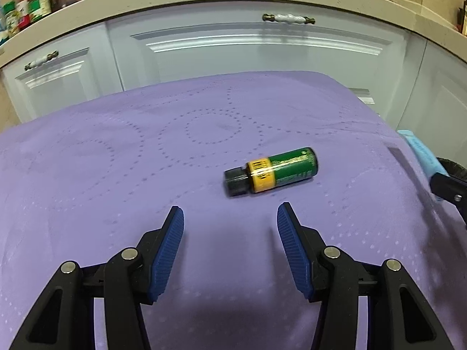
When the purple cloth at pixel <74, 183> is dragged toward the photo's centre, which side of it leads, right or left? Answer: Right.
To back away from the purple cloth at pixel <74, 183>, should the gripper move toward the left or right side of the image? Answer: Right.
